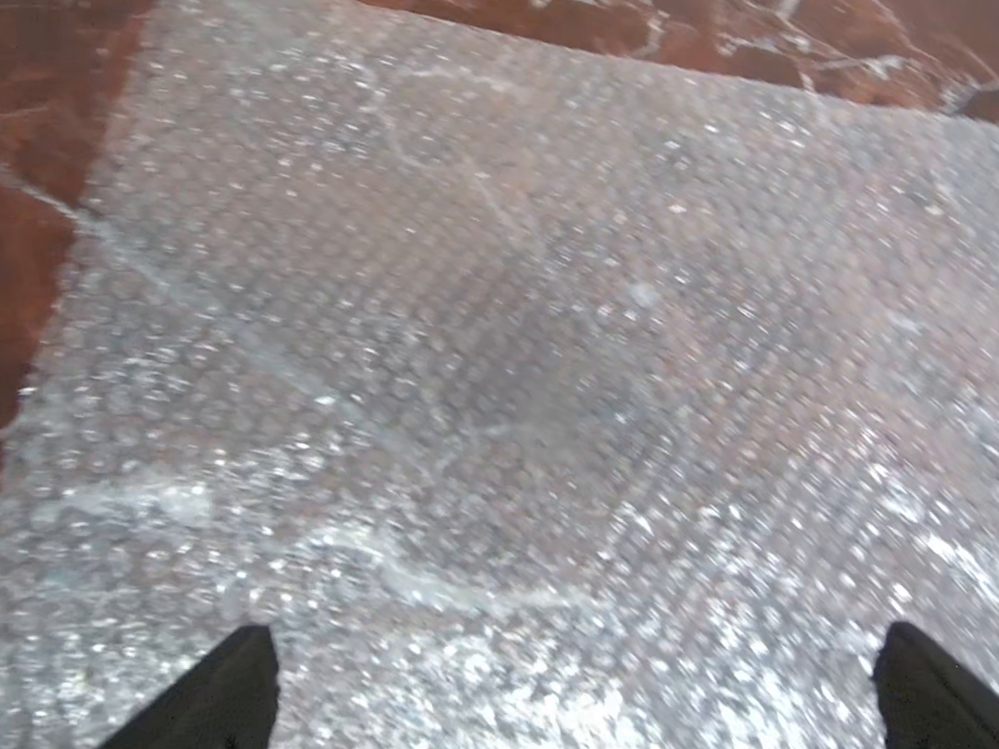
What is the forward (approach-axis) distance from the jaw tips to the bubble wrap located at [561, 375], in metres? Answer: About 0.139 metres
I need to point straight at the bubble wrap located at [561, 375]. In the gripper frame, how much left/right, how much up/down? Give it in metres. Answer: 0.004 metres left / 0.042 metres down
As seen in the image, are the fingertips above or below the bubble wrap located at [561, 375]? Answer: Below
